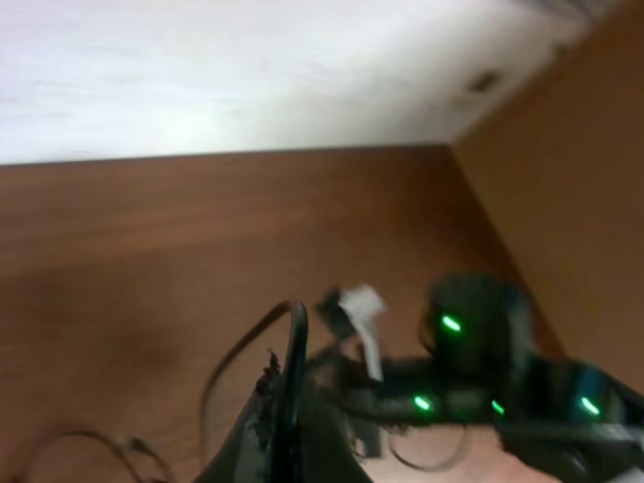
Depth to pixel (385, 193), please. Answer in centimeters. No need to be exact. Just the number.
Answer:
90
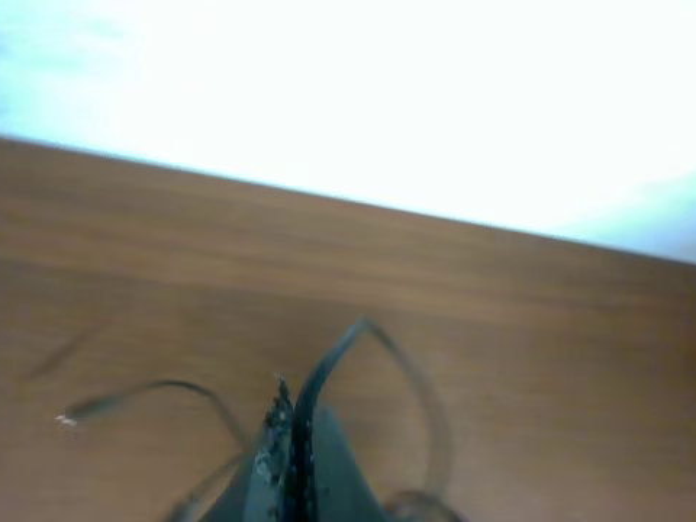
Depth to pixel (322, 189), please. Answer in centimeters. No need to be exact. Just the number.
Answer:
61
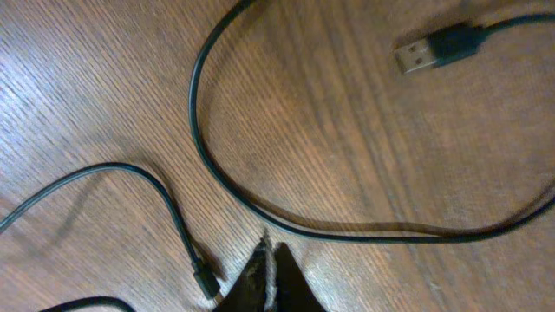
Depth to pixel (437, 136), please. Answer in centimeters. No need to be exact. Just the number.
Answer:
14
